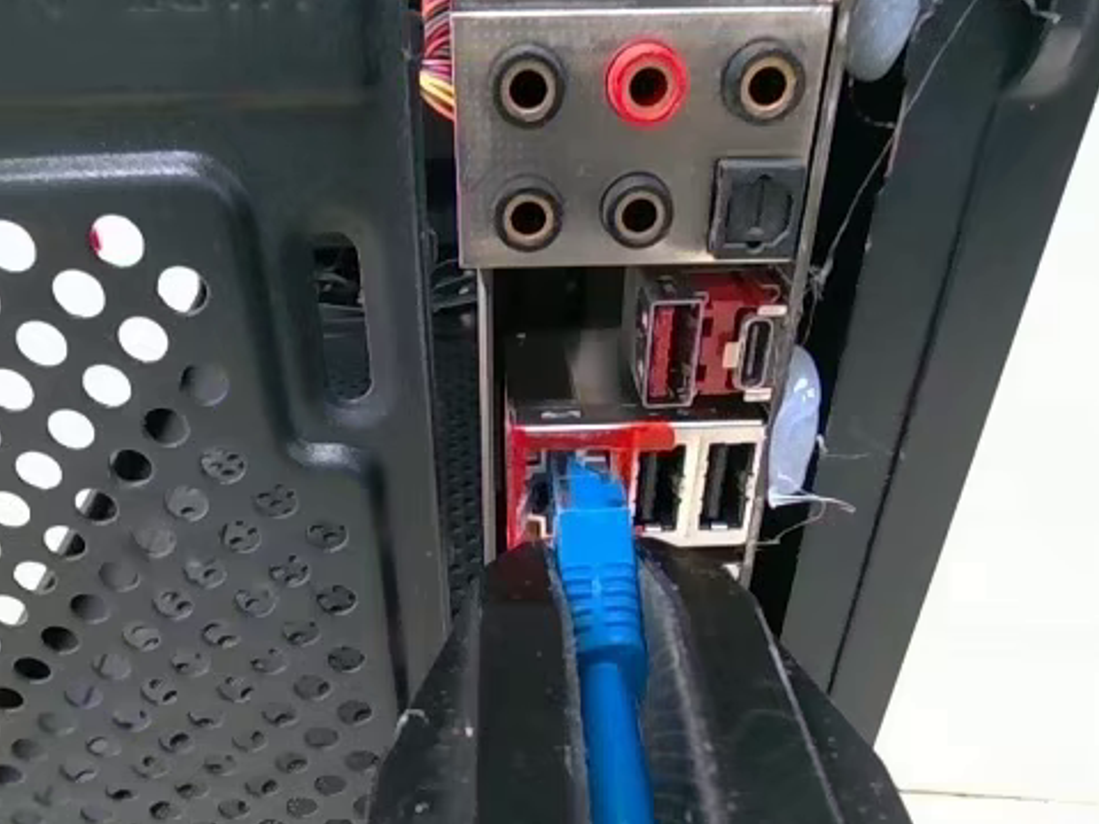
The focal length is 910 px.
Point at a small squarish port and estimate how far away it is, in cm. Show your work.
Position in the image: (728, 460)
Opposite edges: (721, 529), (732, 444)
Size in pixels = sqrt((732 - 721)^2 + (529 - 444)^2) = 86 px
Physical size ≈ 1.1 cm
Depth = focal length * physical size / size in pixels = 910 * 1.1 / 86 = 11.6 cm
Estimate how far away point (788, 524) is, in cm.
12.8
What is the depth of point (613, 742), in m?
0.07
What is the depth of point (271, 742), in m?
0.14
